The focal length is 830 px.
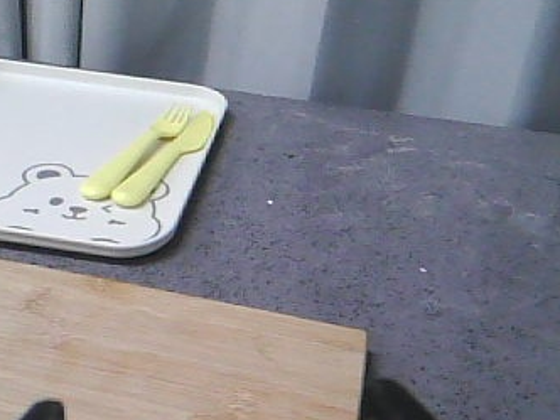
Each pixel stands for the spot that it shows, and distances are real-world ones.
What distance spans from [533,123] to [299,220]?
11.68 inches

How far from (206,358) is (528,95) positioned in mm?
451

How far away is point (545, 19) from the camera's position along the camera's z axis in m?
0.70

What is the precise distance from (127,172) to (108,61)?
24.1cm

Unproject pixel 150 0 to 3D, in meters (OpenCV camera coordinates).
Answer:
(-0.118, -0.192, 0.759)

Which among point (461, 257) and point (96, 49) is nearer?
point (461, 257)

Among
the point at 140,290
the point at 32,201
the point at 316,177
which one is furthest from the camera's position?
the point at 316,177

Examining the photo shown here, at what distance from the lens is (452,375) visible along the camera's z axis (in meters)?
0.44

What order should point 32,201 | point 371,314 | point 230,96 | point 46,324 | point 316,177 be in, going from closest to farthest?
point 46,324
point 371,314
point 32,201
point 316,177
point 230,96

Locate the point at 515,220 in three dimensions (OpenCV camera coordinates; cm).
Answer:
(16.2, 0.7, 59.4)

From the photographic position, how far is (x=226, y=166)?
618mm

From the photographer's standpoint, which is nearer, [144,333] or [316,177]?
[144,333]

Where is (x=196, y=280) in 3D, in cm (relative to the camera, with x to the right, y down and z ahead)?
(-4.9, 4.2, 48.6)

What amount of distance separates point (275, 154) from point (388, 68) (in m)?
0.18

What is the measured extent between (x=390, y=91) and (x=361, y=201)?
0.21 m

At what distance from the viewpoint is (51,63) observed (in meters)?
0.76

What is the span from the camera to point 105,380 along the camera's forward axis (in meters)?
0.38

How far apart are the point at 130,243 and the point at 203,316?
3.35 inches

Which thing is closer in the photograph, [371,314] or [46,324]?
[46,324]

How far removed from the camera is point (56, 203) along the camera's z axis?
21.10 inches

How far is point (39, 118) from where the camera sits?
2.116ft

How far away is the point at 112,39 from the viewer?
76.4 cm

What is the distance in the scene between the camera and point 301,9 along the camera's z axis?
28.92 inches
